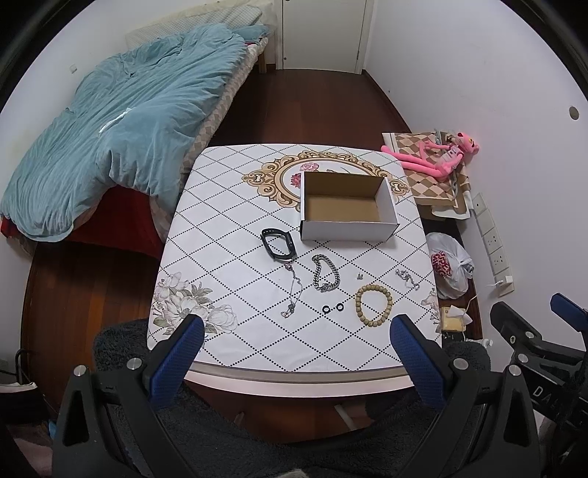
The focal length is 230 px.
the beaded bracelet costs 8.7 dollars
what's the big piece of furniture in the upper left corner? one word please bed
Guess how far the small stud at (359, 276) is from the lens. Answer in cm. 40.9
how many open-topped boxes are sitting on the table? just one
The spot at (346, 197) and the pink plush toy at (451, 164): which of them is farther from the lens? pink plush toy at (451, 164)
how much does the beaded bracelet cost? it costs 8.7 dollars.
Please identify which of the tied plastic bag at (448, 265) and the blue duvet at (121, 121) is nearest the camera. blue duvet
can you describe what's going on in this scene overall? it's a small room with a dark wood floor, seen from above, with robot arms reaching in around a white patterned table. there are a few pieces of jewelry and a container laid out on the tabletop. white walls and a closed door frame the rest of the room.
